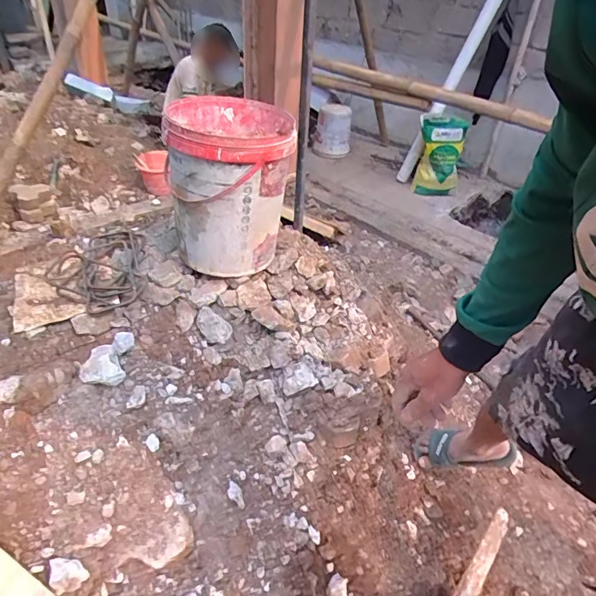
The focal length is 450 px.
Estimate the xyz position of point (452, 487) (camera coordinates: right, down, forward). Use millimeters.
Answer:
(449, 551, 1310)

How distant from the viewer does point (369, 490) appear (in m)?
1.15

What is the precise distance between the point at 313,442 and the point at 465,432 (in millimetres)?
400

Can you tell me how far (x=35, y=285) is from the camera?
113.2 cm

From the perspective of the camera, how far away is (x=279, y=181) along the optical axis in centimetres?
109.1

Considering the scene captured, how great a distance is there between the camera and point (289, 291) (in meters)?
1.27

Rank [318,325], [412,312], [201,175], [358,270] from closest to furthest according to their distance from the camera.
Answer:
[201,175], [318,325], [412,312], [358,270]

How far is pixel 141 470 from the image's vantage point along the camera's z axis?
0.86 meters

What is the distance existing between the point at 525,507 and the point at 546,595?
0.871ft

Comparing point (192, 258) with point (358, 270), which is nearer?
point (192, 258)

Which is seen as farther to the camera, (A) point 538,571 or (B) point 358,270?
(B) point 358,270

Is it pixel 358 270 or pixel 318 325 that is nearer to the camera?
pixel 318 325

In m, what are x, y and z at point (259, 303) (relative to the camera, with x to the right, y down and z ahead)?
(-0.103, 0.015, 1.200)

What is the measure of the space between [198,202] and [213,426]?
0.51 meters

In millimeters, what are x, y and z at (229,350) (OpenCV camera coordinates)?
(-172, 131, 1126)

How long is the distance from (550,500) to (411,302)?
99.2 cm

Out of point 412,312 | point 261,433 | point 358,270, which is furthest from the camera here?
point 358,270

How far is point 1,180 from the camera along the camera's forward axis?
7.341 feet

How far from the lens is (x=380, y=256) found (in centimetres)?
252.9

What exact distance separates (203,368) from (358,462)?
44.4 cm

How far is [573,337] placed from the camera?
0.57 meters

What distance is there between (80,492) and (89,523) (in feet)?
0.18

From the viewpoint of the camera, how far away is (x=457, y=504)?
1.26 metres
